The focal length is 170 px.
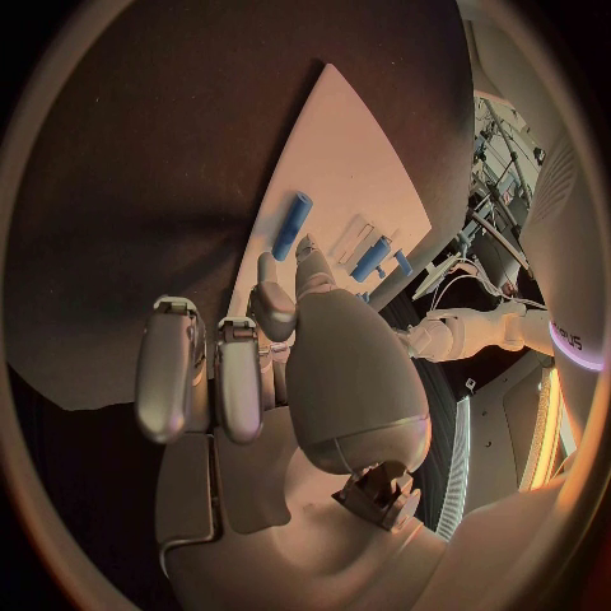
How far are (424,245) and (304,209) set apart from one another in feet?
1.434

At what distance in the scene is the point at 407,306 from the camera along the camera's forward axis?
216.8 cm

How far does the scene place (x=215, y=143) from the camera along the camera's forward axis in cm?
7.2

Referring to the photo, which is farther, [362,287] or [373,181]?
[362,287]

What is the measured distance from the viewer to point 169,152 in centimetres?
6.1

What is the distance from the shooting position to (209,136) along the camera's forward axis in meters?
0.068

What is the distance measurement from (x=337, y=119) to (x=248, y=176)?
2.65 inches

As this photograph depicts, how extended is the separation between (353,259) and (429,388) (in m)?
2.232

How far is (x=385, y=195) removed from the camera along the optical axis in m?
0.165

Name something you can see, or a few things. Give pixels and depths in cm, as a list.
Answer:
- rod (290, 225): 12.6 cm

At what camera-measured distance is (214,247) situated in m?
0.125

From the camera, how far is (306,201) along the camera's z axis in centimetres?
11.4

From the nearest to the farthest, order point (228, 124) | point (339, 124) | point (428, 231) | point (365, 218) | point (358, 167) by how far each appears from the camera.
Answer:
point (228, 124), point (339, 124), point (358, 167), point (365, 218), point (428, 231)

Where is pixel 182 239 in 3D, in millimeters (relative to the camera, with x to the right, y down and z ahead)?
(-88, -39, 105)

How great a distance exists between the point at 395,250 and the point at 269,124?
0.917 ft

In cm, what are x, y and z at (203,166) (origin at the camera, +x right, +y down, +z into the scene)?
(-5.8, -6.6, 7.8)

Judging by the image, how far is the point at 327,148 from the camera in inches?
3.96
